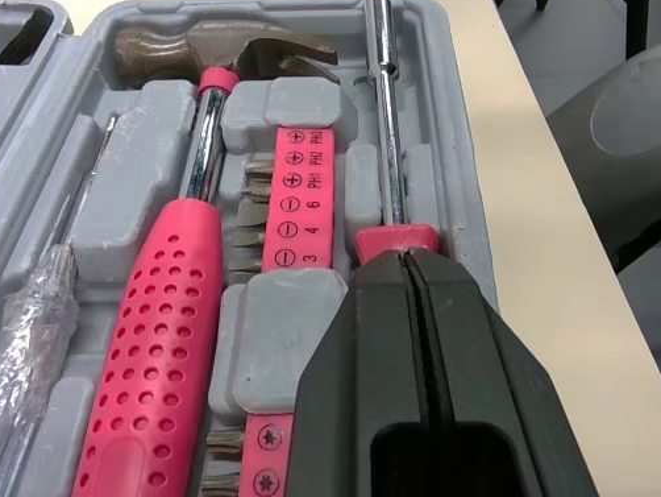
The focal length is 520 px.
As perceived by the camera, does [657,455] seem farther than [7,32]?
No

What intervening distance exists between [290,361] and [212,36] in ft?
0.352

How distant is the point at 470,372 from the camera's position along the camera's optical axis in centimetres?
6.3

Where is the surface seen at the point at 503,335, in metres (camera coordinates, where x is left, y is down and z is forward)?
(-0.023, 0.012, 0.069)

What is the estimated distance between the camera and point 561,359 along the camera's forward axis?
11.0 centimetres

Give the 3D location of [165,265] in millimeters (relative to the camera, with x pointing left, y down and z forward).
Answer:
(34, 3, 111)

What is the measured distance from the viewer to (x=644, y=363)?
10.8cm

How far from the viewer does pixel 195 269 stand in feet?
0.368

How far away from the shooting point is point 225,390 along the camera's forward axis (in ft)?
0.319

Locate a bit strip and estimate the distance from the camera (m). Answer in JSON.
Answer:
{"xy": [298, 195], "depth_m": 0.120}

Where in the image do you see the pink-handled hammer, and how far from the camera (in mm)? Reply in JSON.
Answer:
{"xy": [161, 355], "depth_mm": 102}

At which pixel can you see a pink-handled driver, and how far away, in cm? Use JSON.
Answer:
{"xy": [382, 104], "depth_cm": 13.7}

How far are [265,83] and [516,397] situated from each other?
0.364 feet

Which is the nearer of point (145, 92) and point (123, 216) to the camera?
point (123, 216)

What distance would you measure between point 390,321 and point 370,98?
0.301ft

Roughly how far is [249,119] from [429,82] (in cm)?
5.1

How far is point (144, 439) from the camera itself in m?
0.093

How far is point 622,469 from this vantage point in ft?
0.319

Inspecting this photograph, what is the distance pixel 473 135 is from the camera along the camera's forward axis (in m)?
0.146

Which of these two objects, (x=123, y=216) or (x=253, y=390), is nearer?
(x=253, y=390)
